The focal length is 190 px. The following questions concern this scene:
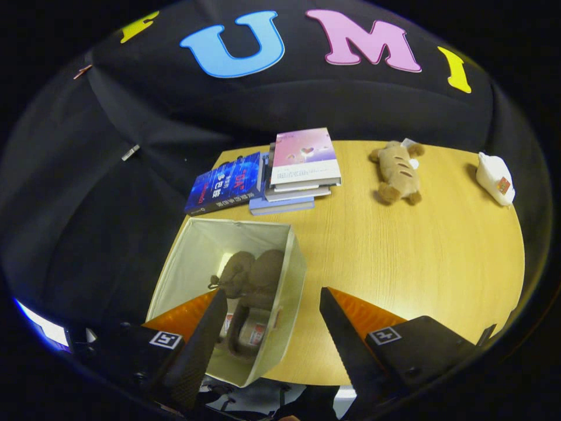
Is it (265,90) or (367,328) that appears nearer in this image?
(367,328)

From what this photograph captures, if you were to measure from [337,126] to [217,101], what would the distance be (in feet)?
1.535

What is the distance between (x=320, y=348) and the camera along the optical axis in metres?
0.267

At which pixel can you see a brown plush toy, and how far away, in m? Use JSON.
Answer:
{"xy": [398, 172], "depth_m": 0.398}

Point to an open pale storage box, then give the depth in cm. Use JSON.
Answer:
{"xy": [187, 257], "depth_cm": 32.7}

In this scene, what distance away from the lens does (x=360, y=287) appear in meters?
0.327

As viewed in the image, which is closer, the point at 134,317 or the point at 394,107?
the point at 394,107

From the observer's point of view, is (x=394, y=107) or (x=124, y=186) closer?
(x=394, y=107)

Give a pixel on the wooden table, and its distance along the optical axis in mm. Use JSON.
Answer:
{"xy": [421, 257], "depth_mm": 315}

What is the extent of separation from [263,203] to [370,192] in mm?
283

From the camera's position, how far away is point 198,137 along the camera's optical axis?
31.01 inches

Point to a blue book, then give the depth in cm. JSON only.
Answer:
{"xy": [225, 184], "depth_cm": 54.6}

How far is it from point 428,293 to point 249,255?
39.3 cm

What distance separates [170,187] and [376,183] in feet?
3.213

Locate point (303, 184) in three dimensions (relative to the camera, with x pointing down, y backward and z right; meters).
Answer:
(-0.068, -0.431, 0.053)

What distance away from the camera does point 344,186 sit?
0.504 m

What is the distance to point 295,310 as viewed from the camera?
1.027ft

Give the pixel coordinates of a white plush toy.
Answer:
[494,178]

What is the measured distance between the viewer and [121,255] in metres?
0.636

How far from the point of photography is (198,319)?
91 millimetres

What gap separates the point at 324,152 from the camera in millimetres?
464

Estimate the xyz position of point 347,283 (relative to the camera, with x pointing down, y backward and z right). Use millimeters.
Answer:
(165, -342, 135)
